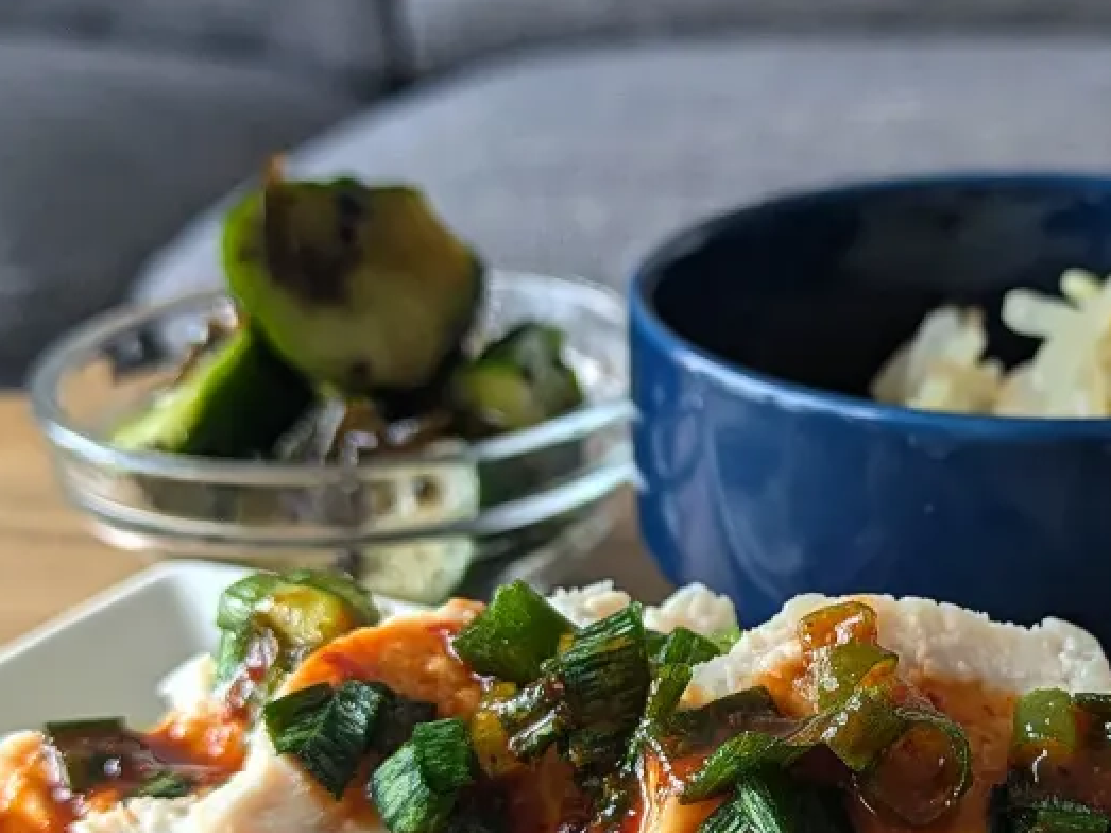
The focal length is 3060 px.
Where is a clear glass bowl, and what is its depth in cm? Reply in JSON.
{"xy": [364, 500], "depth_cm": 45.8}
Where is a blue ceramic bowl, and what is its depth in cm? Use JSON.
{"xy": [1033, 498], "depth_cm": 39.0}
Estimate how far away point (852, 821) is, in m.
0.33
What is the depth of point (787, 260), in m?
0.46
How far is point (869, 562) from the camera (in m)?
0.40
